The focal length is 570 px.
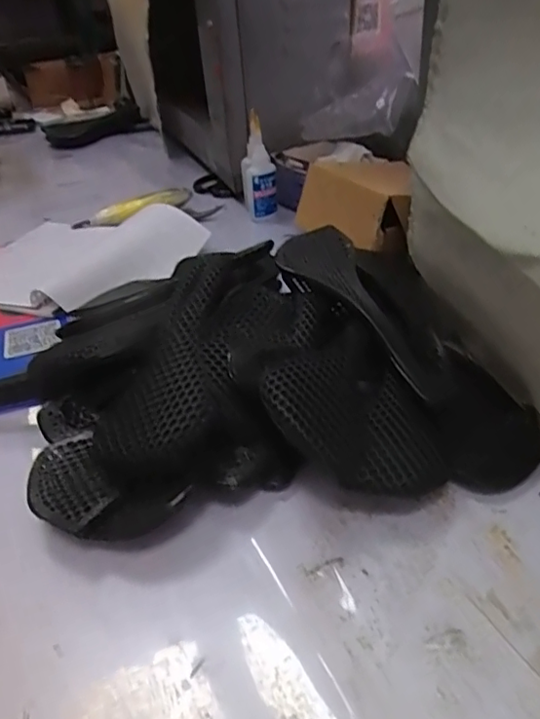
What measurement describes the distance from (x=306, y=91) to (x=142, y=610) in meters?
0.709

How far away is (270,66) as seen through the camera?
76.5 centimetres

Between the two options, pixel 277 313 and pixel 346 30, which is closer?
pixel 277 313

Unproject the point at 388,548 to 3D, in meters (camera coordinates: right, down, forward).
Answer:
(0.073, 0.117, 0.353)

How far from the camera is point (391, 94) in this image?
2.531 feet

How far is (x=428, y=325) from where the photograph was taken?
44.2 centimetres

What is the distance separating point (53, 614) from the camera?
33.9 centimetres

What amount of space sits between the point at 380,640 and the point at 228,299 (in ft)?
0.899

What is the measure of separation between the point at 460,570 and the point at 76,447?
26.8cm

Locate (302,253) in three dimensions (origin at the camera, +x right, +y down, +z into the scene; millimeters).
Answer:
(30, -96, 517)

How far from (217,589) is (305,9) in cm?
70.2

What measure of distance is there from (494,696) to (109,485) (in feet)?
0.806

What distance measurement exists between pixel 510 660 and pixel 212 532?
18.6 centimetres

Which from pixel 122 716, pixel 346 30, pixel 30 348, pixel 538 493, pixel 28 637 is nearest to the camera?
pixel 122 716

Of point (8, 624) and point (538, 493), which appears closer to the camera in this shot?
point (8, 624)

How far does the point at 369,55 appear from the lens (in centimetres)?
79.8

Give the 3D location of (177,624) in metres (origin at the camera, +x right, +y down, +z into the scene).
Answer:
(-0.052, 0.151, 0.324)

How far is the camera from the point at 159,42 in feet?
2.910

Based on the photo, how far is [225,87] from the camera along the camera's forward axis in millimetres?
782

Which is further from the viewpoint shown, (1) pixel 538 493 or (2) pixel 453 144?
(2) pixel 453 144

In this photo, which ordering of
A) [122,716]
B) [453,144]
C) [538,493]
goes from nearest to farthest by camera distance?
[122,716] < [538,493] < [453,144]

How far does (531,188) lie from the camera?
0.368m

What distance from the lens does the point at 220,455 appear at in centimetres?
37.2
